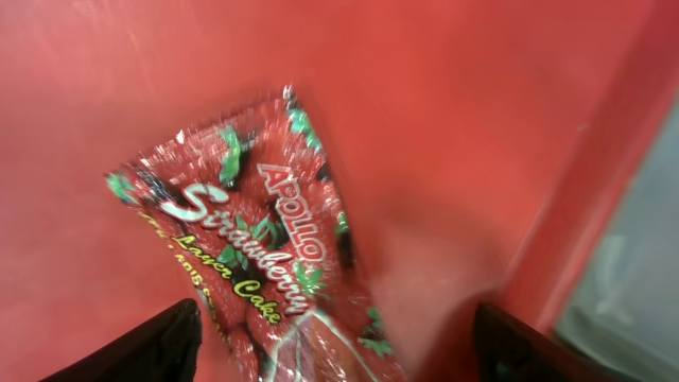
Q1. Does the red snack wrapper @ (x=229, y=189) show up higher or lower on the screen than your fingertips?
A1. higher

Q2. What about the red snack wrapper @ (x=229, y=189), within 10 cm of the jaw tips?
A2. yes

